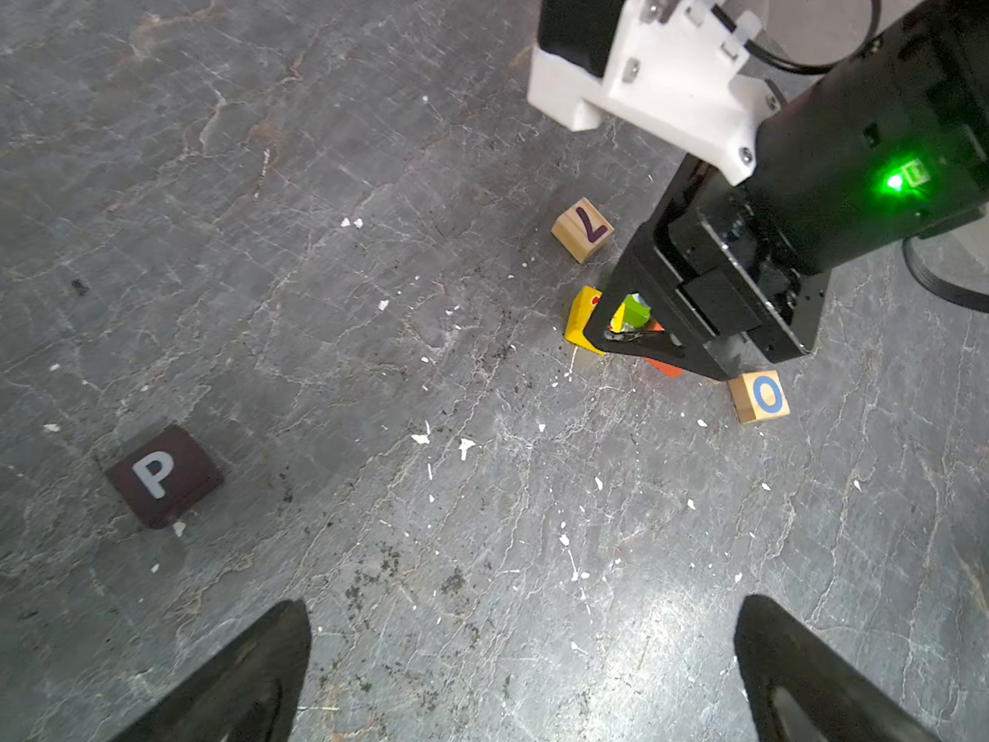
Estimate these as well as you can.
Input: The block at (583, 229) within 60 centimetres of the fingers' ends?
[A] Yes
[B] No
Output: [A] Yes
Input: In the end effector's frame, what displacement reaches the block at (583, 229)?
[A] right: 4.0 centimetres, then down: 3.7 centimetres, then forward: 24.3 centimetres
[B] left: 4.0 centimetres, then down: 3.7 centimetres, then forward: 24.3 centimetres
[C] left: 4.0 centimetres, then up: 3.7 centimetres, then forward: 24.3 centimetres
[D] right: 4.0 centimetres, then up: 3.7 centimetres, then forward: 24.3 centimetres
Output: [D] right: 4.0 centimetres, then up: 3.7 centimetres, then forward: 24.3 centimetres
